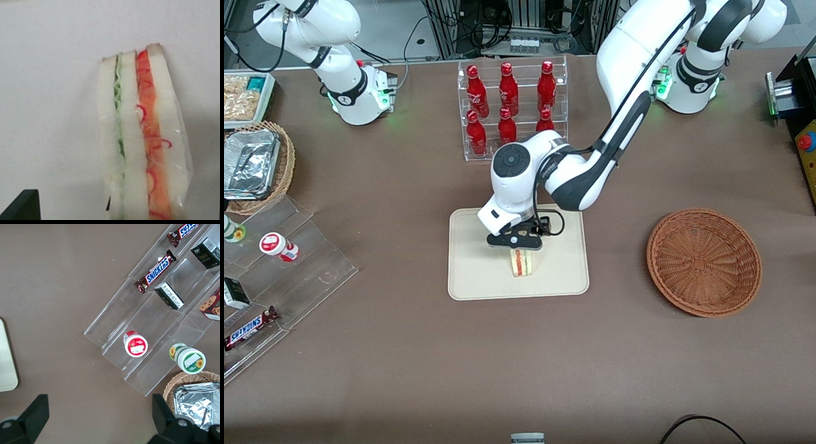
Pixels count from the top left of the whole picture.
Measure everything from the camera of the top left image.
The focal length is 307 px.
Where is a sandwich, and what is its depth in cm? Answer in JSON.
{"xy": [141, 156], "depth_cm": 17.0}
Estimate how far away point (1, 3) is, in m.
0.232
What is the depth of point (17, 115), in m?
0.240
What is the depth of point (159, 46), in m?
0.228
